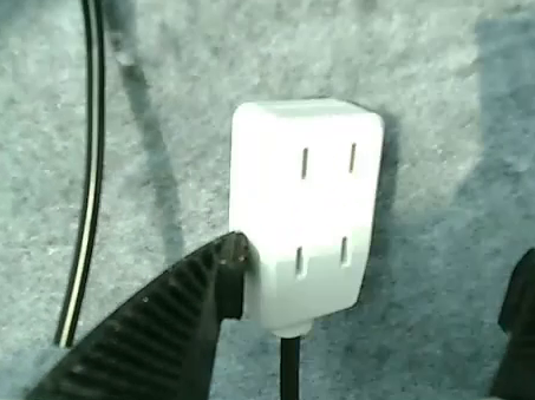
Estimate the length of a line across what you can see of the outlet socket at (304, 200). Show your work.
Real span ≈ 5.5 cm
Edges: (301, 333), (308, 99)
Span in pixels = √((308 − 301)² + (333 − 99)²) = 234 px
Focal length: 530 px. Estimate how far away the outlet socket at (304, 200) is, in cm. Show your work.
Distance from the camera = focal length × real span / span in pixels = 530 × 5.5 / 234 = 12.5 cm
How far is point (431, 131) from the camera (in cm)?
13.0
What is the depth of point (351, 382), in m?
0.17
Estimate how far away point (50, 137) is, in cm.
13.2
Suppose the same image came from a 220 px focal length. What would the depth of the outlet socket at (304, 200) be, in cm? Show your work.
Distance from the camera = focal length × real span / span in pixels = 220 × 5.5 / 234 = 5.2 cm
